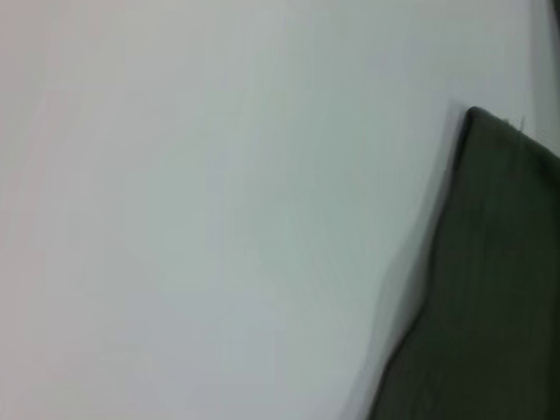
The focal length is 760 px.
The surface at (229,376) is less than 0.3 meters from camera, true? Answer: yep
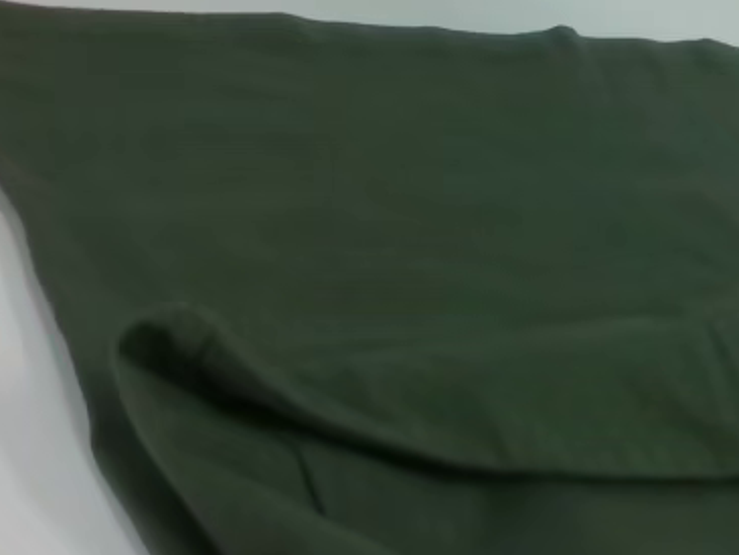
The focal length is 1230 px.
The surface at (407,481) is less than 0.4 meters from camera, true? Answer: yep
